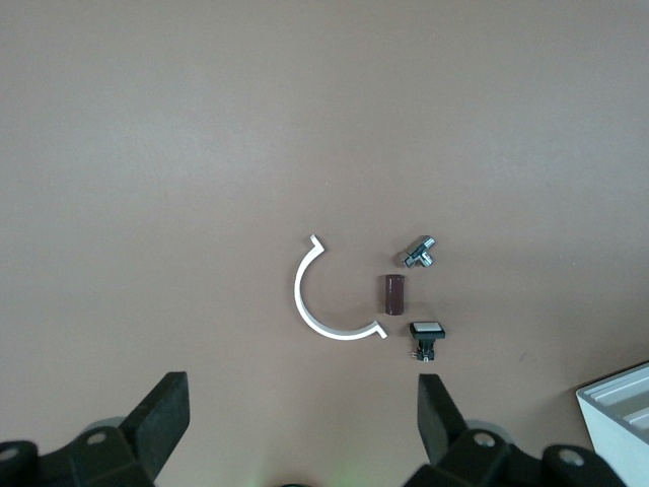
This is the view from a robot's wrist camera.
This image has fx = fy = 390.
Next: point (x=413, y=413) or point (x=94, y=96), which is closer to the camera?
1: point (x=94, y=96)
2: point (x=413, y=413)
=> 1
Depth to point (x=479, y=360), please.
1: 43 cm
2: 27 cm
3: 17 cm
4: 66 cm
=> 4
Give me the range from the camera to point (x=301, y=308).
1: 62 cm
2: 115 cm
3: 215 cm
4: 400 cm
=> 1
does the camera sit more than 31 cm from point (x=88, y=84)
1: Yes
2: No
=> 1
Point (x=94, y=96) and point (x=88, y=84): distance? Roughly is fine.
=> 2 cm.
